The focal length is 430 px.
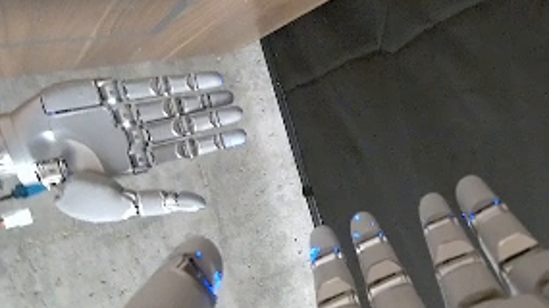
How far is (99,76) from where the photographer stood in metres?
0.939

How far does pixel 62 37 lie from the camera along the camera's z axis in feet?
2.232

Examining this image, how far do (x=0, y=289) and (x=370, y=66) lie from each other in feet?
2.429

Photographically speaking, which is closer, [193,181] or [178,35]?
[178,35]

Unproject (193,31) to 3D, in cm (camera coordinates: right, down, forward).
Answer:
(-12.6, -18.1, 79.1)

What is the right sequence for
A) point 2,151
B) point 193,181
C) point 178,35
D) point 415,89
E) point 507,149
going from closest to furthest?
point 2,151, point 507,149, point 415,89, point 178,35, point 193,181

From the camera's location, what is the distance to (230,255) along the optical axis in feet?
3.392

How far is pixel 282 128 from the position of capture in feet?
3.684

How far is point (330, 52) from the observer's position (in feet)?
2.725

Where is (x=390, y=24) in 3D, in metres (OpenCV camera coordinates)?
(0.182, -0.181, 0.673)

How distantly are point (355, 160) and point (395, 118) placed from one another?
0.151 metres

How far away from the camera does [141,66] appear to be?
3.188 ft

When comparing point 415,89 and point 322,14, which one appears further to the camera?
point 322,14

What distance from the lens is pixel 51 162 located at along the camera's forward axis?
14.08 inches

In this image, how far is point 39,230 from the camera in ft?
2.827

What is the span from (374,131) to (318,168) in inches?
9.08

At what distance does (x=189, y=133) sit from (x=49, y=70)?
1.850 feet

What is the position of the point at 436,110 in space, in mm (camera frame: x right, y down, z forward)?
(243, -59, 623)

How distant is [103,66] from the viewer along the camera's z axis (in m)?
0.932

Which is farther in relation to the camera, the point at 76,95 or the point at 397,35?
the point at 397,35

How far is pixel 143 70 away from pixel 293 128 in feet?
1.071

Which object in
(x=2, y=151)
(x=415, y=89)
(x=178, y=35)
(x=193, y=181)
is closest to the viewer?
(x=2, y=151)

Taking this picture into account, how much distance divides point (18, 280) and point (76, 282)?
0.089m
